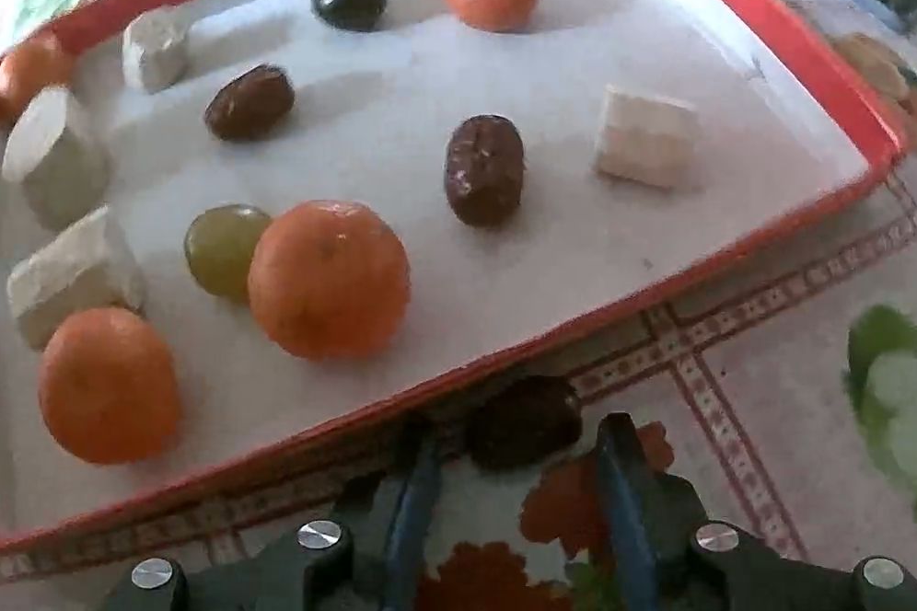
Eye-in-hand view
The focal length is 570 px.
Width of the dark brown wrinkled fruit seen at (532,419) please. (Unit: inches) 0.7 in.
Okay, and how long is the dark brown wrinkled fruit seen at (532,419)? (Unit: inches) 1.1 in.
Depth of the dark brown wrinkled fruit seen at (532,419) from the viewer? (Unit: inches) 4.7 in.
